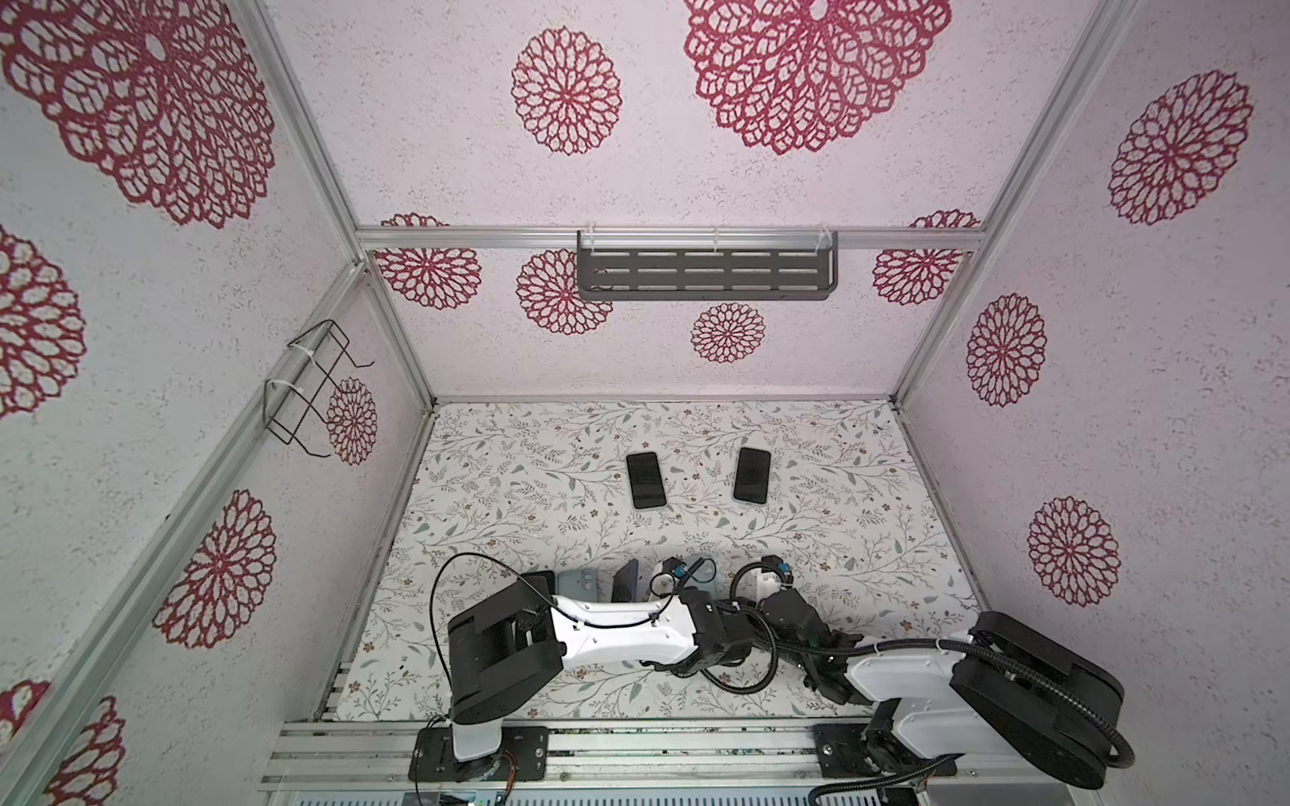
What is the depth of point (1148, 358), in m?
0.671
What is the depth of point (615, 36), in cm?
72.4
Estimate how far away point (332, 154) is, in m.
0.839
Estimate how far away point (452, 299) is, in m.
1.057
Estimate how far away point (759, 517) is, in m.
1.026
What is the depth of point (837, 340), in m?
1.164
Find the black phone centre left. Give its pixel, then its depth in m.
(646, 485), 1.069 m
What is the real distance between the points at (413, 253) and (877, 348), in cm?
103.0
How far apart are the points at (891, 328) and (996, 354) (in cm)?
22.8
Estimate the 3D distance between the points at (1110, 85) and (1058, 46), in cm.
9.5
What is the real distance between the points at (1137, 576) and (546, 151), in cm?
109.6
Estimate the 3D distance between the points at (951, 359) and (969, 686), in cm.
84.4
